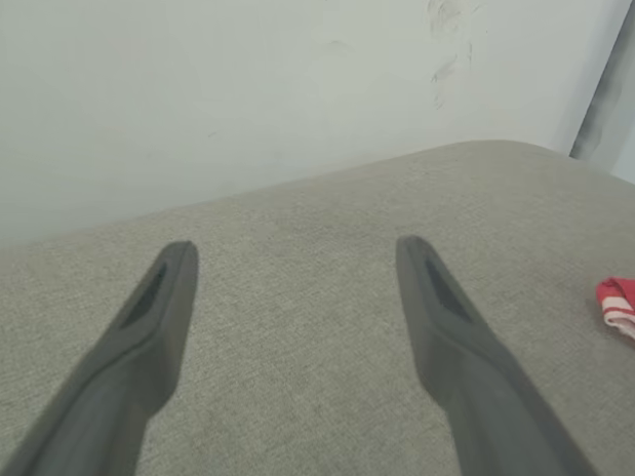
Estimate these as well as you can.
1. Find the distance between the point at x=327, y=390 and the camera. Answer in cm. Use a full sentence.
From where the picture was taken, the point at x=327, y=390 is about 22.9 centimeters away.
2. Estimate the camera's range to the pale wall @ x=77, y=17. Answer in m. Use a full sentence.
In camera coordinates, the pale wall @ x=77, y=17 has a depth of 0.413 meters.
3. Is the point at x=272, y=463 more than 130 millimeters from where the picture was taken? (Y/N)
Y.
